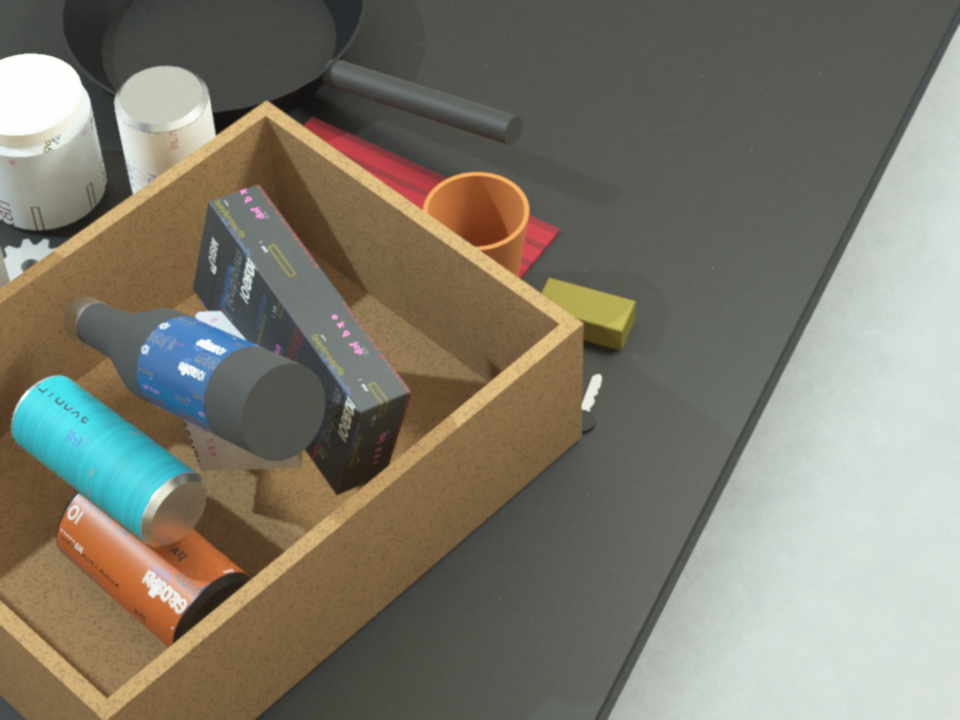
distance camera the key near (589, 404)
Measure in m.

around 1.58 m

Camera-to-can near (147, 571) range? Measure in m.

around 1.43 m

What margin of depth does the point at (92, 58) have over the point at (284, 518)? Measure in m.

around 0.27 m

How far away from the viewer does the point at (949, 77) sit? Measure in m.

around 2.67 m

From this vantage point, how far off is the box near (303, 330)? Measure in m.

around 1.42 m

